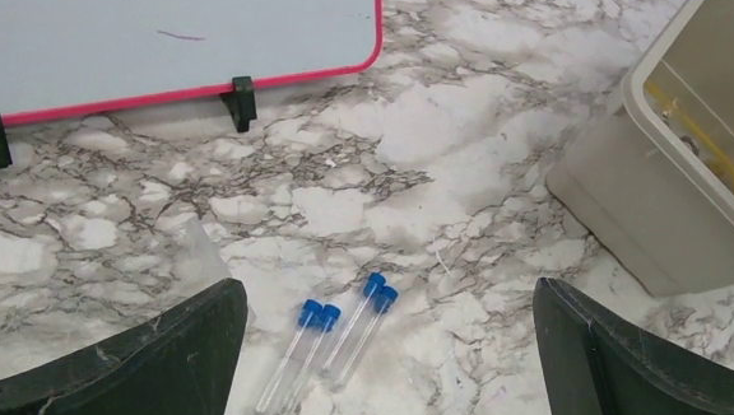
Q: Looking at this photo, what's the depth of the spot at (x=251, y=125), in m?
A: 0.435 m
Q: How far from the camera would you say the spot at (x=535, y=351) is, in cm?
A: 44.0 cm
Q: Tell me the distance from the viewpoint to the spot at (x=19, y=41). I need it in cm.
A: 33.6 cm
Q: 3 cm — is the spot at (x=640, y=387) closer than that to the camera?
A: no
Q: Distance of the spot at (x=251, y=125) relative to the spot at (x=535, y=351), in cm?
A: 29.0 cm
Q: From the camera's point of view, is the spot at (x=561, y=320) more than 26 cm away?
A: no
